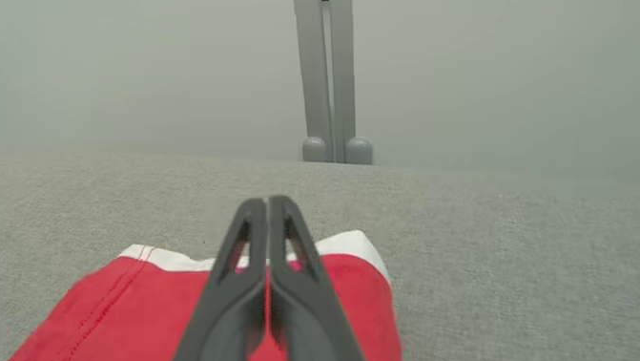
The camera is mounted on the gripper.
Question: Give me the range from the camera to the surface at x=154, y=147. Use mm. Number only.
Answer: 832

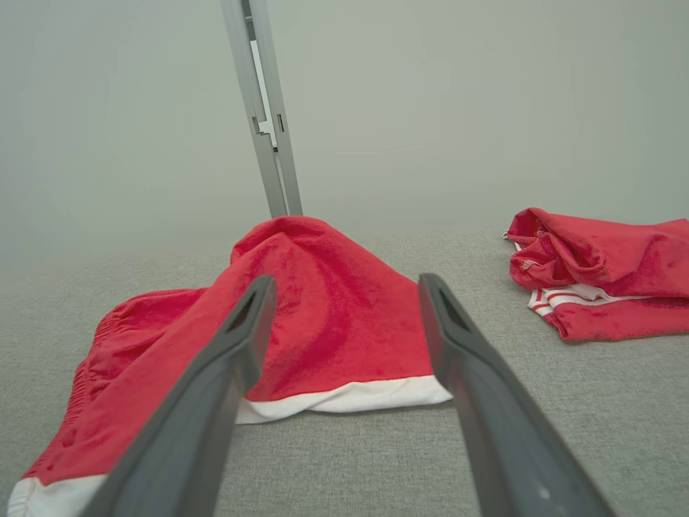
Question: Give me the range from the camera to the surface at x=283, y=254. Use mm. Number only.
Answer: 278

